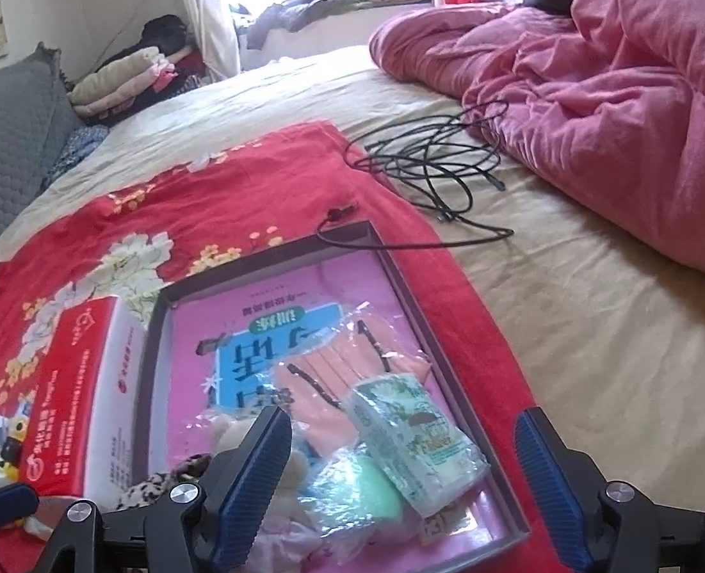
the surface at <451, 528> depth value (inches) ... 7.3
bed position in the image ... <639, 332>
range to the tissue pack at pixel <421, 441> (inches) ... 7.1
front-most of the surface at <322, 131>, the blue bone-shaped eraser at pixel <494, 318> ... can't see any blue bone-shaped eraser
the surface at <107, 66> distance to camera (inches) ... 59.0
